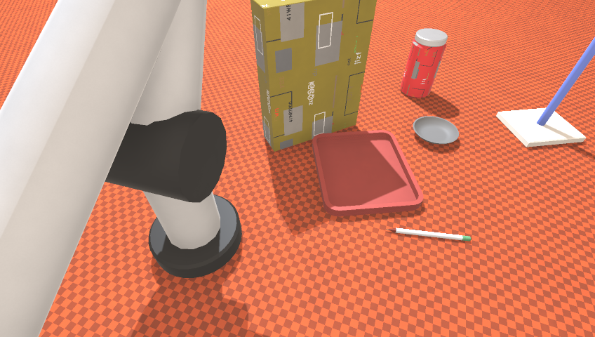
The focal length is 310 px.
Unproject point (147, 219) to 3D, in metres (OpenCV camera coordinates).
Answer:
(-0.249, 0.085, 0.516)

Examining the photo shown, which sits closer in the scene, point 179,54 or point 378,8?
point 179,54

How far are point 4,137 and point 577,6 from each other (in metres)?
1.763

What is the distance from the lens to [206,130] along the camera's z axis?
334mm

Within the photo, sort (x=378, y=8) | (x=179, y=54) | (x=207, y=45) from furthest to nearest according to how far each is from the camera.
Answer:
(x=378, y=8)
(x=207, y=45)
(x=179, y=54)

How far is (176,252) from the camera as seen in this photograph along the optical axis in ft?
1.427

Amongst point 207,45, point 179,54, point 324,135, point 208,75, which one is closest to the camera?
point 179,54

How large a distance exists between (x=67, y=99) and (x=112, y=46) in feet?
0.168

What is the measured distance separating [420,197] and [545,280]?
0.658 feet

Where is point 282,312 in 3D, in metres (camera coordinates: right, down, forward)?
(-0.020, 0.191, 0.412)

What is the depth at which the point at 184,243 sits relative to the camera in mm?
429

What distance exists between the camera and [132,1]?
241 millimetres

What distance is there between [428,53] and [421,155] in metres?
0.238

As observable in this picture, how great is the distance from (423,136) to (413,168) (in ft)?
0.328

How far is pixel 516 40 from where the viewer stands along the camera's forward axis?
3.301ft

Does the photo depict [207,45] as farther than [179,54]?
Yes

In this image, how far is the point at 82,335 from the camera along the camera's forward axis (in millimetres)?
392

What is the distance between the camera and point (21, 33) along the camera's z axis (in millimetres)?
1043

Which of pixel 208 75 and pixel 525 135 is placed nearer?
pixel 525 135

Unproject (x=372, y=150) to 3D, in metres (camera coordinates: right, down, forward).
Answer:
(0.153, -0.036, 0.630)

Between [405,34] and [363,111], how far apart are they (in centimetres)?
48.9

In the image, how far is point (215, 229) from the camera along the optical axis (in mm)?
446

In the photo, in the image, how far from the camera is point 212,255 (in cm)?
43.1
